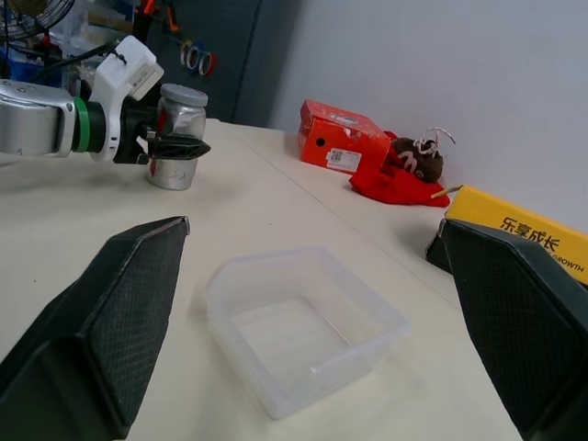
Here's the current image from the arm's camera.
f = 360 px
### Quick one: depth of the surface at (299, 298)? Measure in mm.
Looks like 314 millimeters.

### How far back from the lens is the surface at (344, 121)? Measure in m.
Roughly 0.718 meters from the viewpoint.

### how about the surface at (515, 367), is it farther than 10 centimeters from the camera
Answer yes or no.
no

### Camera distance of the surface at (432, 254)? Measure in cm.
Looks like 45.4 centimeters.

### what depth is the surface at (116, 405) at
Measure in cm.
It's roughly 6.2 centimeters from the lens.

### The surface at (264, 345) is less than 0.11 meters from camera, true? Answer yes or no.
no

